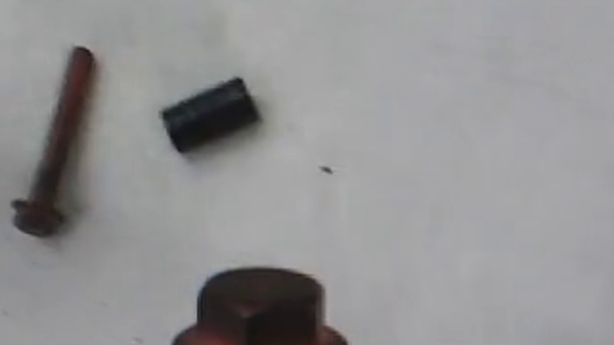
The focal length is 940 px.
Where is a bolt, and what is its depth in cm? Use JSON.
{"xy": [37, 217], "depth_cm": 34.7}
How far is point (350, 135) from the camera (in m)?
0.354
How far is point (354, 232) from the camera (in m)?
0.345
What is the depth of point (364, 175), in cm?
35.0
